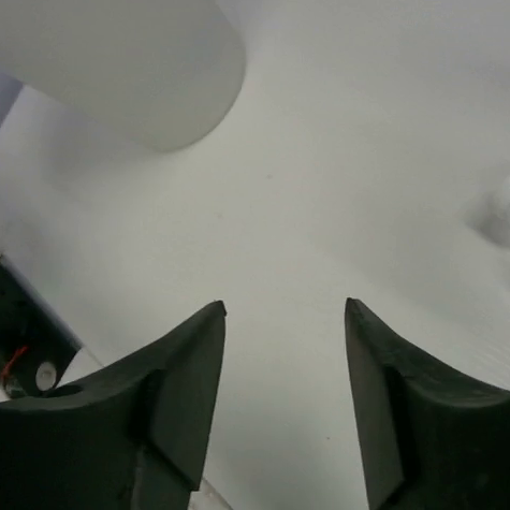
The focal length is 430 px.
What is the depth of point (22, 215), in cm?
52.9
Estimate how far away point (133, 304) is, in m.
0.42
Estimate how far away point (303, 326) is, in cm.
34.0
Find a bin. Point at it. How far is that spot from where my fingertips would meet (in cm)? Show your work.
Where the fingertips would meet: pixel (284, 310), depth ≈ 14.9 cm
Bin: pixel (136, 69), depth ≈ 33.4 cm
Ahead = object depth - fingertip depth = 33.4 - 14.9 = 18.5 cm
Right of the fingertips ≈ -12.4 cm
Down from the fingertips ≈ -16.7 cm
Distance = √(ahead² + right² + down²) = √(18.5² + (-12.4)² + (-16.7)²) = 27.8 cm
